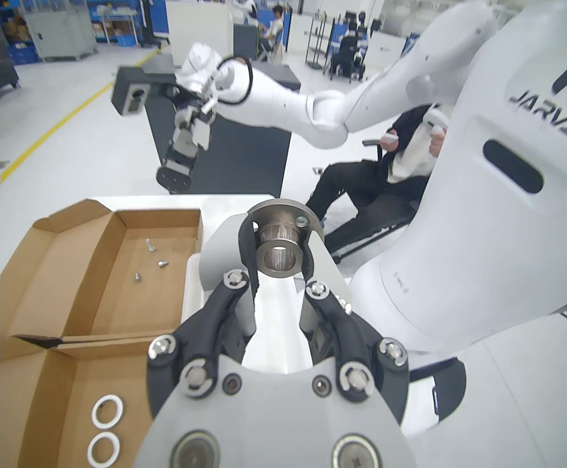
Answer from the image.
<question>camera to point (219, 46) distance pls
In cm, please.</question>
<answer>roughly 90.9 cm</answer>
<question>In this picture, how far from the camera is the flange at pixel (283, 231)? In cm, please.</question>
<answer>roughly 13.1 cm</answer>
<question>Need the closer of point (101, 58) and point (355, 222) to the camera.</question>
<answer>point (355, 222)</answer>
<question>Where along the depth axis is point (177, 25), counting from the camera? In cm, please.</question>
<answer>roughly 83.1 cm</answer>
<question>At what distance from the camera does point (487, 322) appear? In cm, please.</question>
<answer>roughly 26.9 cm</answer>
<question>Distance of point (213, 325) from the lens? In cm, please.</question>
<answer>roughly 7.1 cm</answer>
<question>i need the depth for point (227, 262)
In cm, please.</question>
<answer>roughly 9.4 cm</answer>
